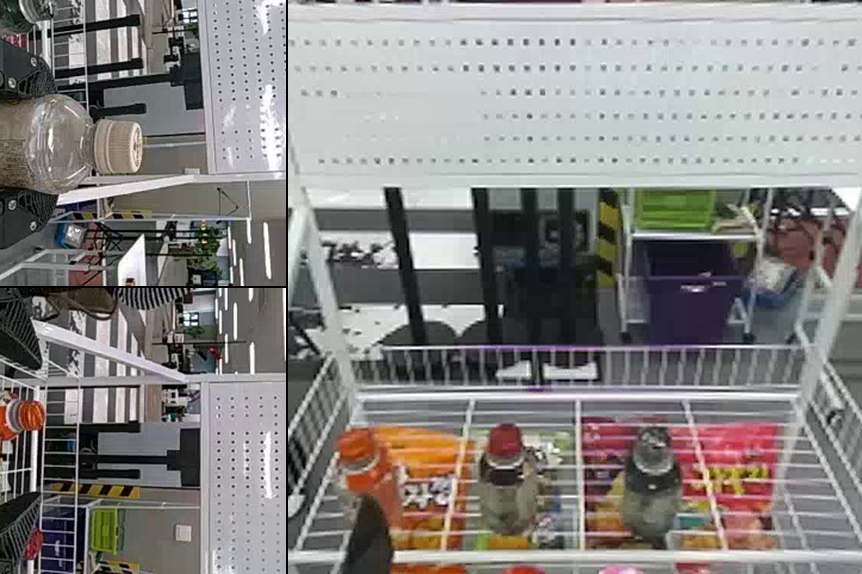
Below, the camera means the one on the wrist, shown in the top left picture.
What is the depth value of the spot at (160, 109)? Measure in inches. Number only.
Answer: 87.1
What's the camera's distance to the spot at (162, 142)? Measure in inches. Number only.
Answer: 86.5
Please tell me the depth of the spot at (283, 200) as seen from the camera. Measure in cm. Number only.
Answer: 194.4
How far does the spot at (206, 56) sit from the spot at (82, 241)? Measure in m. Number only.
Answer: 2.196
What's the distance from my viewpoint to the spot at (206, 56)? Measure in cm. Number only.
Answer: 50.4
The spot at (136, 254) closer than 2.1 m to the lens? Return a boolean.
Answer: True
